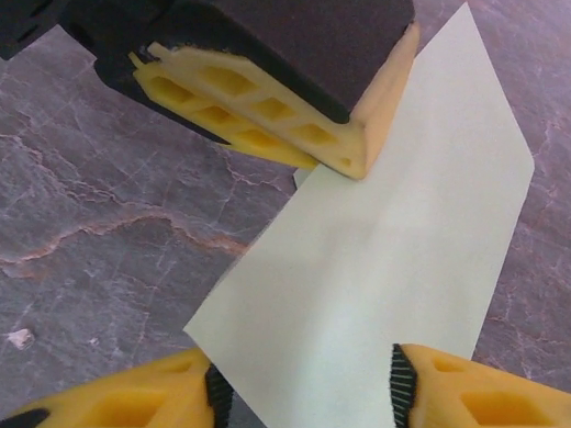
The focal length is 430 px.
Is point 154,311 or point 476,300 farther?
point 476,300

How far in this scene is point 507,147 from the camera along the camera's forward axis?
21.4cm

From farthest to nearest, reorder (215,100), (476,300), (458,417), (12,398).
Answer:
(476,300) → (12,398) → (215,100) → (458,417)

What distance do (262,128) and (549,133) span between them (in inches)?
8.56

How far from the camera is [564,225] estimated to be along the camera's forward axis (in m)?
0.21

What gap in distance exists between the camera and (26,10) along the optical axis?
81mm

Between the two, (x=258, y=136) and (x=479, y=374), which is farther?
(x=258, y=136)

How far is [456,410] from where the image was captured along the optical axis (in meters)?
0.06

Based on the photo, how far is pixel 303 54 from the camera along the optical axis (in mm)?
73

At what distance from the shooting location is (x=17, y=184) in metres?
0.14

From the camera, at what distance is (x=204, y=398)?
7.5 centimetres

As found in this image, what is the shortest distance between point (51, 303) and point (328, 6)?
11.0 cm

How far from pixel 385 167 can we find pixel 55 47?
0.459 ft

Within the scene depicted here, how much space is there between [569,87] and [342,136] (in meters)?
0.28

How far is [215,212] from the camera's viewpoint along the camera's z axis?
15.7 centimetres

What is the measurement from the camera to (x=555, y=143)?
242 millimetres

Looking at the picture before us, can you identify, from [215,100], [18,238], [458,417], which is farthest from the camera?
[18,238]

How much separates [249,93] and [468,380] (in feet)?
0.22

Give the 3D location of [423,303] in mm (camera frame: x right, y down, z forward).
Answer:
(48, 31, 147)

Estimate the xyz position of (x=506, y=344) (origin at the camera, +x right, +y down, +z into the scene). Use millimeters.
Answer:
(86, 51, 162)

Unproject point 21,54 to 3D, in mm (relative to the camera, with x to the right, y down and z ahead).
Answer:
(-101, -62, 169)

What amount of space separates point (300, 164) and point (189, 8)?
5.8 centimetres
